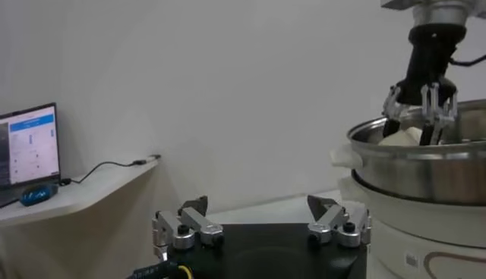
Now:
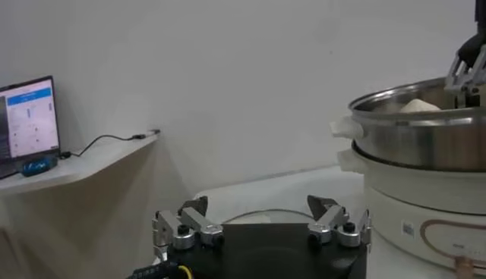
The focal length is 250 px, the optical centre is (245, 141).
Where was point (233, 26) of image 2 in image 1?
[233, 55]
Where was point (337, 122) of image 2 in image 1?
[336, 150]
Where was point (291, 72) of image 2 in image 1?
[290, 98]
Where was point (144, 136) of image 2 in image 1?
[145, 162]
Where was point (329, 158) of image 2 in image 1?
[329, 183]
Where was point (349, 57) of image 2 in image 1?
[346, 83]
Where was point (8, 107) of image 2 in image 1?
[10, 133]
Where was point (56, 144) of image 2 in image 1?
[57, 170]
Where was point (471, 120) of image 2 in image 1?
[467, 155]
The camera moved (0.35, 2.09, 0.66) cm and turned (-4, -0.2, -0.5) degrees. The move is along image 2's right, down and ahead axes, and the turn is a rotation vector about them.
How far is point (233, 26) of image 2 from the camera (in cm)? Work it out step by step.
Match in image 1: (233, 55)
Lens distortion: small
With the camera's turn undone = (233, 55) rotated by (4, 0.2, 0.5) degrees = (234, 35)
Disparity in y = 35 − 26 = 9 px, too small to triangulate
Depth ≈ 67.8 cm
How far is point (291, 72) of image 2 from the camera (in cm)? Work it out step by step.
Match in image 1: (290, 98)
Lens distortion: small
With the camera's turn undone = (290, 98) rotated by (4, 0.2, 0.5) degrees = (292, 80)
Disparity in y = 80 − 72 = 8 px, too small to triangulate
Depth ≈ 69.5 cm
